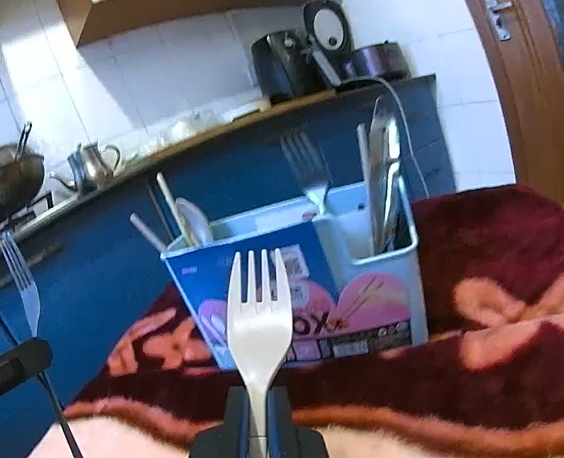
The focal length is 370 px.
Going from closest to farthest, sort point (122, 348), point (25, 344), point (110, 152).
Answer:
point (25, 344) → point (122, 348) → point (110, 152)

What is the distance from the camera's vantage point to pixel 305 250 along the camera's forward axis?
237mm

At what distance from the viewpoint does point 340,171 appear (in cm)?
104.3

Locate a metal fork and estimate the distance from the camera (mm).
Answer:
(308, 169), 290 mm

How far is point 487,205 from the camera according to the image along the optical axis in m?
0.44

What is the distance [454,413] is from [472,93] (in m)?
1.45

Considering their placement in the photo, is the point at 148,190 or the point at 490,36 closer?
the point at 148,190

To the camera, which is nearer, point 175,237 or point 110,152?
point 175,237

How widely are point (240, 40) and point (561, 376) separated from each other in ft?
5.16

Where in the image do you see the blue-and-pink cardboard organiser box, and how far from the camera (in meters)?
(302, 278), 0.245 meters

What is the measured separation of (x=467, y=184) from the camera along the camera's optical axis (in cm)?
148.5

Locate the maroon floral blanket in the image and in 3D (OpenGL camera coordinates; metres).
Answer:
(555, 320), at (0.200, -0.053, -0.209)

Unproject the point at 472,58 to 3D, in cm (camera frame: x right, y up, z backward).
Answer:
(74.3, 70.5, -121.3)

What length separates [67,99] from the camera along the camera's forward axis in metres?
1.02

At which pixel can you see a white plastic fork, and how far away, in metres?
(258, 302), 0.145 metres

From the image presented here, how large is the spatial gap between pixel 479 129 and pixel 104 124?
4.588ft

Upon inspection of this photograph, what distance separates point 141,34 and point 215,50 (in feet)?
1.00

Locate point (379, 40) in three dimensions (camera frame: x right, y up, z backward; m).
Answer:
(0.437, 0.860, -1.465)

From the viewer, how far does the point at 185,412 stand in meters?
0.26

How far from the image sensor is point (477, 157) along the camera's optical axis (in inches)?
54.96

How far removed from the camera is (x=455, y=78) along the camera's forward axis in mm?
1313
